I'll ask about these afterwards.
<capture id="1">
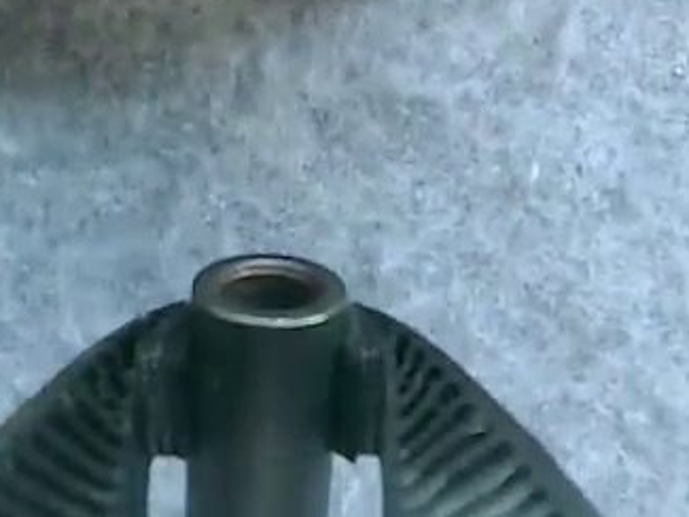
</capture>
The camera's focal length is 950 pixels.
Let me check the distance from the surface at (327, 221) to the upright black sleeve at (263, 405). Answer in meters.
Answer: 0.059 m
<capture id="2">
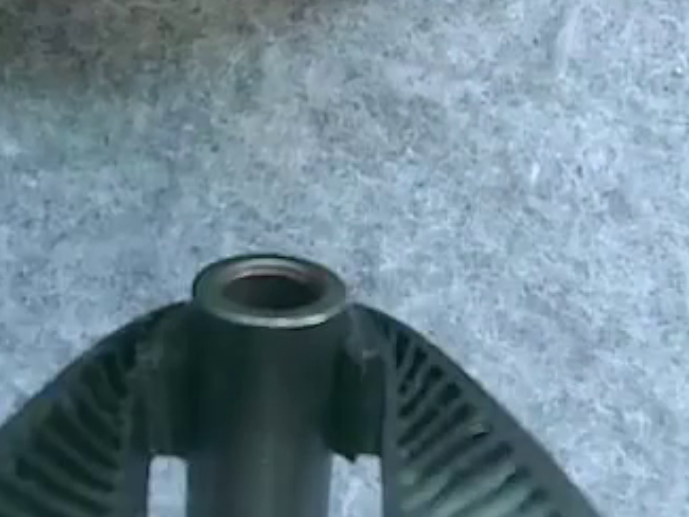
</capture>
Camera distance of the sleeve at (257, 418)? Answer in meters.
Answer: 0.116 m
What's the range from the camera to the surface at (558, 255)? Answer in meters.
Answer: 0.169 m
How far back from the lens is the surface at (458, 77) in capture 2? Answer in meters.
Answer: 0.173 m
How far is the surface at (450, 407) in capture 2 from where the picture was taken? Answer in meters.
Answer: 0.107 m
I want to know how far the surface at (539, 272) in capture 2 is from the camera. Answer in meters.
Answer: 0.169 m
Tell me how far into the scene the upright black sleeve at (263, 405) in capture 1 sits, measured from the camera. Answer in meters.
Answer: 0.115 m
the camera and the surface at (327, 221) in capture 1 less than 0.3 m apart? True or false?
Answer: True
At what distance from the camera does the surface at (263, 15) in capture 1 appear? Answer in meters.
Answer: 0.173 m
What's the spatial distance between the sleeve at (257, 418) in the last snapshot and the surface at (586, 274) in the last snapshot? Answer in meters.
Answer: 0.077 m
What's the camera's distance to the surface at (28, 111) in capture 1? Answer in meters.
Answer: 0.169 m
